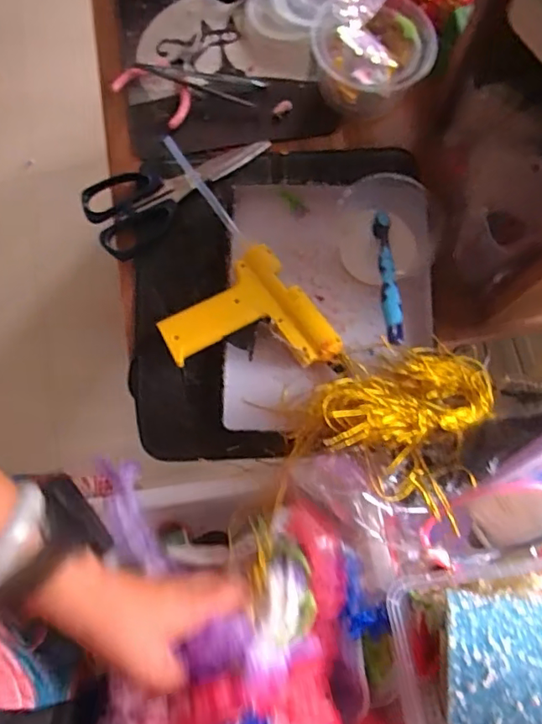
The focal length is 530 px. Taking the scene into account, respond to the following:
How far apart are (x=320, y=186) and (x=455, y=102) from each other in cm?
14.1

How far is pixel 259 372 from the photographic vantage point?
0.473m

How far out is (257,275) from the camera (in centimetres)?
45.5

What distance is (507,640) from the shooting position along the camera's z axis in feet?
1.123

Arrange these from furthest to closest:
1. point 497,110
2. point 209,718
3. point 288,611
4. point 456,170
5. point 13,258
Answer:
point 13,258 > point 456,170 > point 497,110 > point 288,611 > point 209,718

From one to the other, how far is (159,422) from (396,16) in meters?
0.449

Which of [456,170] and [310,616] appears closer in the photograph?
[310,616]

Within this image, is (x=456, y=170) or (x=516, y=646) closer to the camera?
(x=516, y=646)

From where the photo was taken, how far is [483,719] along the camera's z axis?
33.3 centimetres

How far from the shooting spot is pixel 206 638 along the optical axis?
0.370m

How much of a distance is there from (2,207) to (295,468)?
52.55 inches

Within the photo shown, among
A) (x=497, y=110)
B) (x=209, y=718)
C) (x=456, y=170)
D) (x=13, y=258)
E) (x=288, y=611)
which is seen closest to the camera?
(x=209, y=718)

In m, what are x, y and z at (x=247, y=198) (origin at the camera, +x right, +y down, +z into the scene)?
(-0.022, -0.158, 0.510)

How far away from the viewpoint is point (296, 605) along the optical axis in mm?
382

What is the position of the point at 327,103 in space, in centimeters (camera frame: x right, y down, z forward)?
(5.8, -26.5, 54.2)

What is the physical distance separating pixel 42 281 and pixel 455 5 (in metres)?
1.144

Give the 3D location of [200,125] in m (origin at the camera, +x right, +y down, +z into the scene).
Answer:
(-0.072, -0.241, 0.537)

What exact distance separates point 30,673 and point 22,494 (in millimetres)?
121

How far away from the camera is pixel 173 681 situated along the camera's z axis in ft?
1.136

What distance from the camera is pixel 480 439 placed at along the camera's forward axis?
0.375 m

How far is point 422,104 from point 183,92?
0.239 meters

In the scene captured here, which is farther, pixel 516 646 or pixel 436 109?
pixel 436 109

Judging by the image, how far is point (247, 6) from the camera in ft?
1.811
